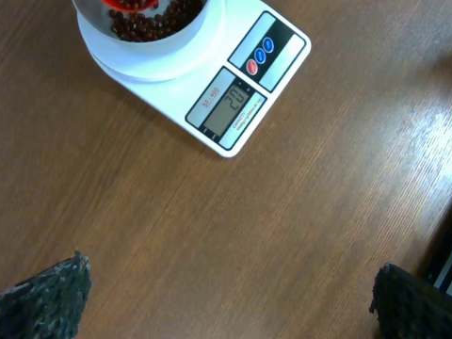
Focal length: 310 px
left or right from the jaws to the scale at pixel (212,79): left
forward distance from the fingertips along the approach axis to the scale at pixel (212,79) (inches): 9.5
